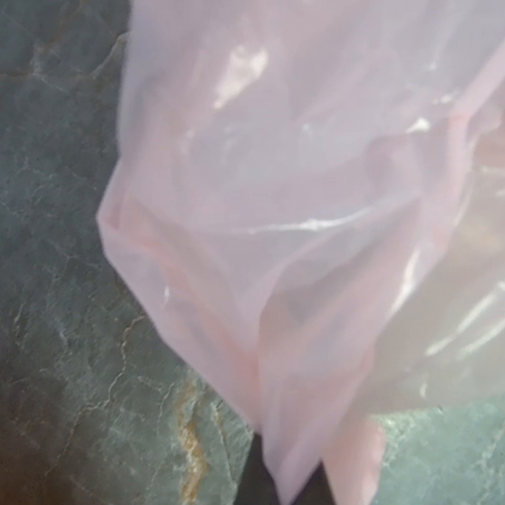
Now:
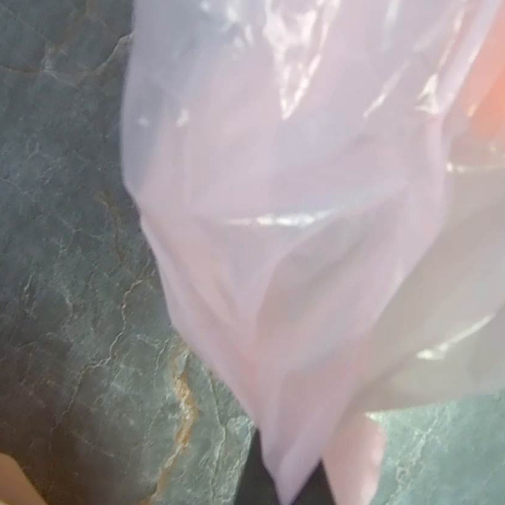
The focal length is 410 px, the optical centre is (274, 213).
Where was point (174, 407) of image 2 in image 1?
[179, 458]
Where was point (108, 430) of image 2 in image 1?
[107, 478]
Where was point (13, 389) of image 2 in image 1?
[5, 427]
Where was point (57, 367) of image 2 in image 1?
[51, 406]
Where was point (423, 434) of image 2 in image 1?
out of view
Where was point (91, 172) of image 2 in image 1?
[86, 192]
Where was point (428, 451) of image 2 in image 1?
out of view
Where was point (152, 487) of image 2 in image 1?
out of view
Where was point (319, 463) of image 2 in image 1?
on the gripper
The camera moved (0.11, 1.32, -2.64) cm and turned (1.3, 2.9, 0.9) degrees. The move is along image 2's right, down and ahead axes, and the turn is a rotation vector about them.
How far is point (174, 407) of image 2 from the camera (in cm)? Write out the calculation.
In image 1: (179, 458)
Lens distortion: small, but non-square pixels can throw off triangulation
Depth ≈ 18.3 cm
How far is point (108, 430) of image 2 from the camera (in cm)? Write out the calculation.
In image 1: (107, 478)
Lens distortion: small, but non-square pixels can throw off triangulation
Depth ≈ 18.8 cm
